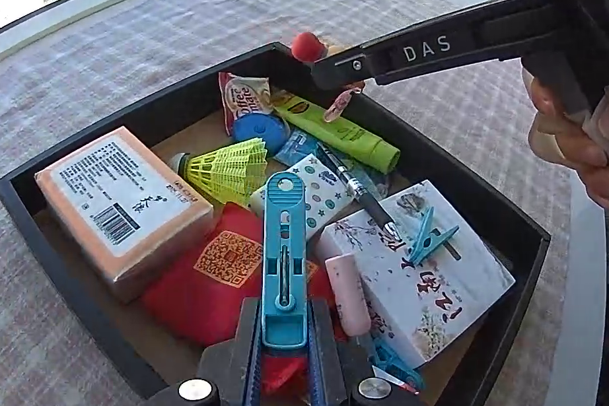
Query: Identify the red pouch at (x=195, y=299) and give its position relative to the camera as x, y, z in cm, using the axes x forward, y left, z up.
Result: 24.1, 5.6, -5.9
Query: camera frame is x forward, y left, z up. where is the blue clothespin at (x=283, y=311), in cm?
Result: 10.5, 0.1, -2.9
